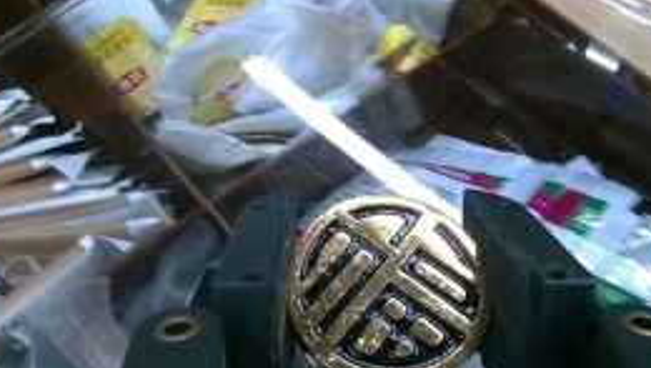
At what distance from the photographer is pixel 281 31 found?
6.99 inches

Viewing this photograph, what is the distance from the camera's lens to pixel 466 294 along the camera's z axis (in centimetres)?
8.7

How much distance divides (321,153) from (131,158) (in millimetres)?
56

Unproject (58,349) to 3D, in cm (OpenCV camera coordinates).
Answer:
(-6.0, 3.7, 12.2)

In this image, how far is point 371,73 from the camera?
17.3 centimetres

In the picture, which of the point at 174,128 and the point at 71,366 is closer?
the point at 71,366

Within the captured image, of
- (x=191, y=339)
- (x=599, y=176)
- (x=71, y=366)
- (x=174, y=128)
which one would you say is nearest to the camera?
(x=191, y=339)

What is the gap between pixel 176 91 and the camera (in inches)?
6.69

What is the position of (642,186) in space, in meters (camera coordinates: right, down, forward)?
(0.106, 0.001, 0.179)

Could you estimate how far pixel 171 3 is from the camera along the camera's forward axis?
0.199 metres

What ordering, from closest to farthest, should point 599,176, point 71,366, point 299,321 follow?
point 299,321, point 71,366, point 599,176

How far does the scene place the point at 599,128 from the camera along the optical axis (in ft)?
0.599

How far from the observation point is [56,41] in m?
0.183

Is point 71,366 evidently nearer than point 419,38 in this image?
Yes

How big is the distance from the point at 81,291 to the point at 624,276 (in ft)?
0.459

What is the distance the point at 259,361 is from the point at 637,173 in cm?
15.8

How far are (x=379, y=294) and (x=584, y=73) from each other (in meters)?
0.130

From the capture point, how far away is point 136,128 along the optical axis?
0.522ft

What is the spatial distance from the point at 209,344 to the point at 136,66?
14.6cm

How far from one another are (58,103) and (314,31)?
8.8 centimetres

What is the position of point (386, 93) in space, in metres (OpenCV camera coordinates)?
(0.020, -0.029, 0.175)

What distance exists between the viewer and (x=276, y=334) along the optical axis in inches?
2.93

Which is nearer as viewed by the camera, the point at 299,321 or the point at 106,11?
the point at 299,321
